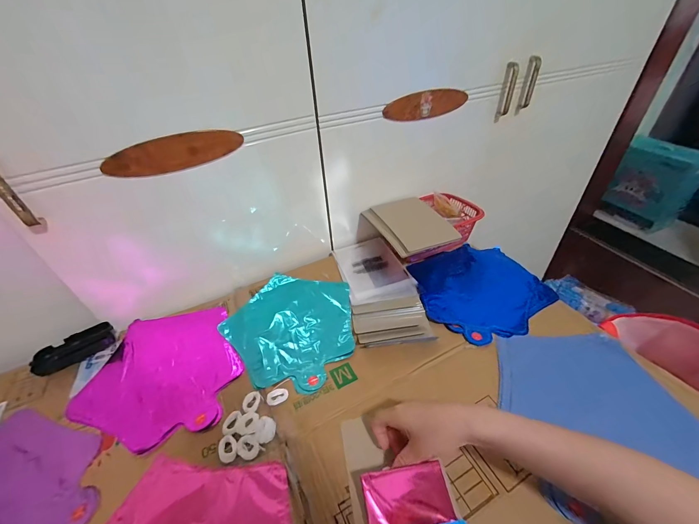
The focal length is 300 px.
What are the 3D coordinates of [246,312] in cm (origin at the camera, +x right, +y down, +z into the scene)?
(-19.2, 9.4, 56.1)

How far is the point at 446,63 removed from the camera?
603 mm

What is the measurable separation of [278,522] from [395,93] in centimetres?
76.9

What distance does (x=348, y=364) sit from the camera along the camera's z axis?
46.3 cm

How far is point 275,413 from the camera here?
1.342ft

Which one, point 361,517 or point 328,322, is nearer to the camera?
point 361,517

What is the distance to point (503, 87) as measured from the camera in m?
0.65

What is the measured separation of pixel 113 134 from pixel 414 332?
658mm

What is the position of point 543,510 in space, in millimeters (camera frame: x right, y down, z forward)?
(210, 269, 327)

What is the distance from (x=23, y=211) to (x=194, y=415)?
348 mm

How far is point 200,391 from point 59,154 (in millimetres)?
462

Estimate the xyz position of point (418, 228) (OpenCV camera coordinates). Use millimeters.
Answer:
(149, -74, 657)

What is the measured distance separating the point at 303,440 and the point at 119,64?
0.70m

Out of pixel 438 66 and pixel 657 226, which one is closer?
pixel 438 66

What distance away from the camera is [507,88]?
0.64 m

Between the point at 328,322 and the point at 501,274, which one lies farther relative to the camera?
the point at 501,274

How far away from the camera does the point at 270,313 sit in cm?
55.4

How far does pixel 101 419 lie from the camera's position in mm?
422

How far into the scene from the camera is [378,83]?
2.192 ft

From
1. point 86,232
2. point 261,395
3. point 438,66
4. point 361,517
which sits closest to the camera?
point 361,517

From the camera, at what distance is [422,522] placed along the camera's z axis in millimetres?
316

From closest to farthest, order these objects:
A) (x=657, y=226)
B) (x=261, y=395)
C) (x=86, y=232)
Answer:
1. (x=261, y=395)
2. (x=86, y=232)
3. (x=657, y=226)

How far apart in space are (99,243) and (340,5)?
0.61 meters
